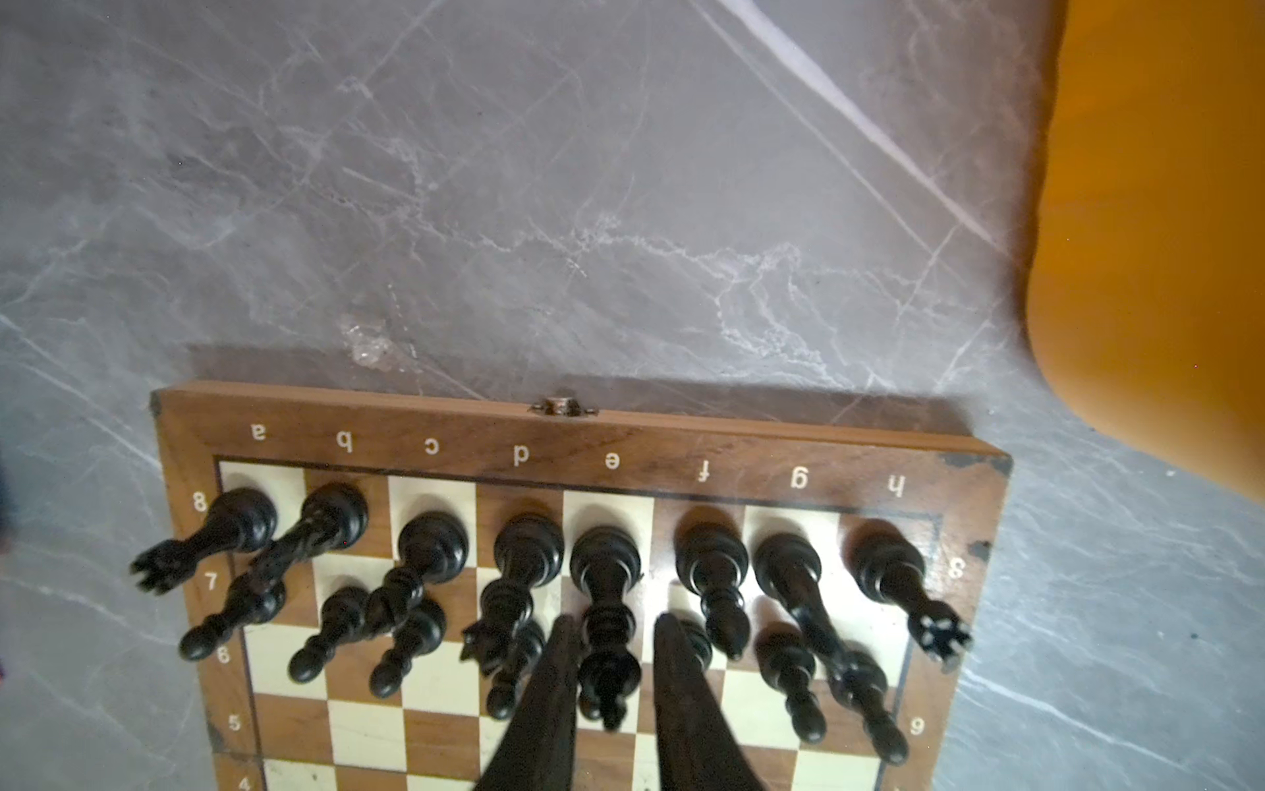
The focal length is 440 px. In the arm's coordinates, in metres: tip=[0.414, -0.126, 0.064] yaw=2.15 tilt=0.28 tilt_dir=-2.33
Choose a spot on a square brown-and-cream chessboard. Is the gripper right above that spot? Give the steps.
Square brown-and-cream chessboard: at (647, 473)
Where the gripper would land: (613, 645)
Gap right in the picture ≈ 0.008 m
Gap up in the picture ≈ 0.023 m
Picture right, in the arm's axes = (cos(yaw), sin(yaw)) = (cos(2.15), sin(2.15)) = (-0.547, 0.837)
Picture up, in the arm's axes = (-sin(yaw), cos(yaw)) = (-0.837, -0.547)
Move = gap right · picture right + gap up · picture up = 0.008 · (-0.547, 0.837) + 0.023 · (-0.837, -0.547) = (-0.024, -0.006) m
Goal = tip + move = (0.414, -0.126) + (-0.024, -0.006) = (0.390, -0.132) m
Distance to move = √((-0.024)² + (-0.006)²) = 0.025 m
Lined up (within 0.02 m)? 0.025 ≥ 0.02, so no
